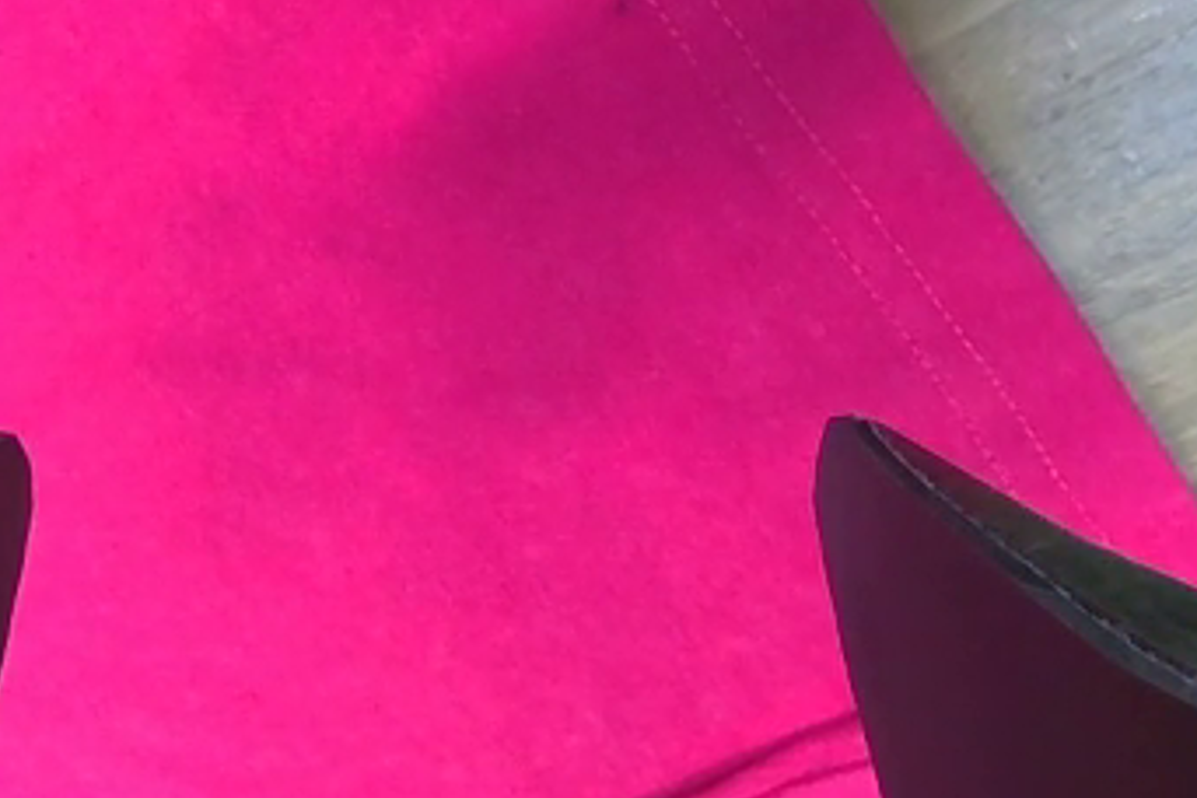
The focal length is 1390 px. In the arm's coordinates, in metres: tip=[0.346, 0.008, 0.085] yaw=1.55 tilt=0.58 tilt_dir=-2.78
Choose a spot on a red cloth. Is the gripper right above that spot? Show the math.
Red cloth: pixel (197, 5)
Spot straight below the gripper: (525, 280)
Offset right in the picture ≈ -0.047 m
Offset up in the picture ≈ 0.039 m
Picture right, in the arm's axes = (cos(yaw), sin(yaw)) = (cos(1.55), sin(1.55)) = (0.021, 1.000)
Picture up, in the arm's axes = (-sin(yaw), cos(yaw)) = (-1.000, 0.021)
Move = offset right · picture right + offset up · picture up = -0.047 · (0.021, 1.000) + 0.039 · (-1.000, 0.021) = (-0.040, -0.046) m
Goal = tip + move = (0.346, 0.008) + (-0.040, -0.046) = (0.306, -0.038) m
Distance to move = √((-0.040)² + (-0.046)²) = 0.061 m
Lined up (within 0.02 m)? 0.061 ≥ 0.02, so no
